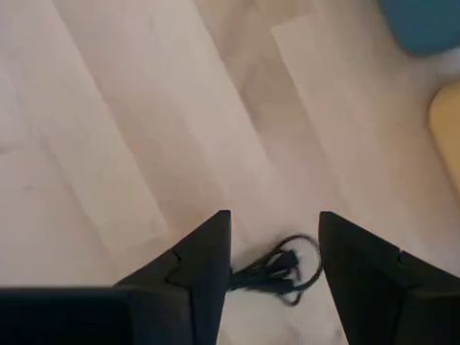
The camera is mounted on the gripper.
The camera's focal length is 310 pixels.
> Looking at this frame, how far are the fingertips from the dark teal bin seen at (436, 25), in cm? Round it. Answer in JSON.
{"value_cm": 22}
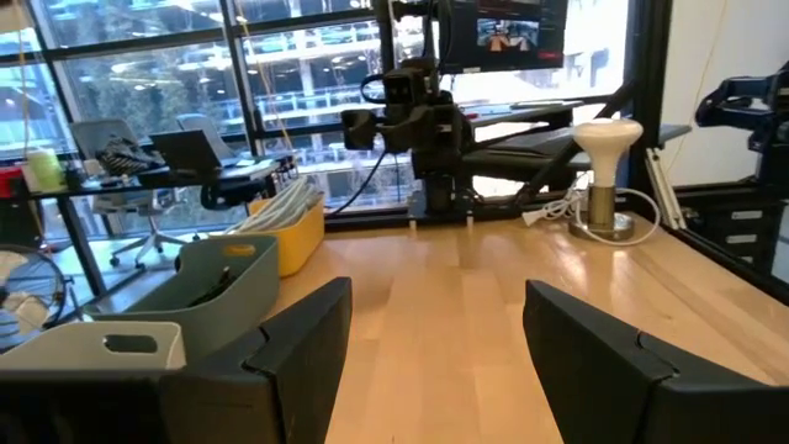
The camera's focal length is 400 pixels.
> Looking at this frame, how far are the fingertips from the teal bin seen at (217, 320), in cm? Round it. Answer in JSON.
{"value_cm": 34}
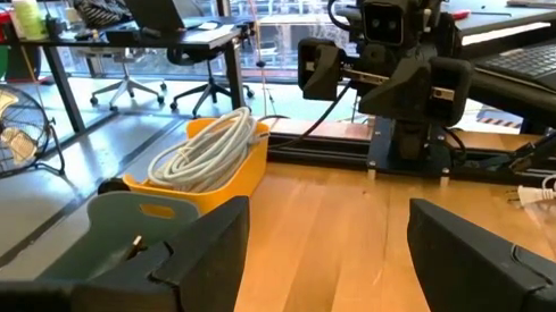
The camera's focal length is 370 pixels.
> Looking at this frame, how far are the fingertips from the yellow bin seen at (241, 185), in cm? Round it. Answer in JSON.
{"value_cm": 38}
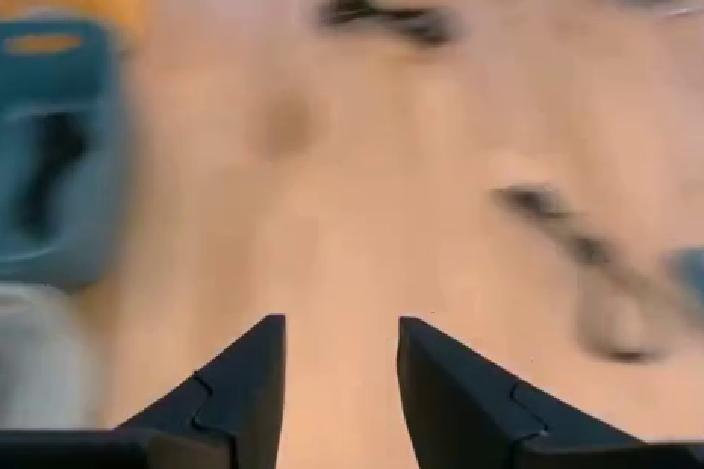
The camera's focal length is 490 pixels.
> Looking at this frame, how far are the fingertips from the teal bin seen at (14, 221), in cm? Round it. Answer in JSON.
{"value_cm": 35}
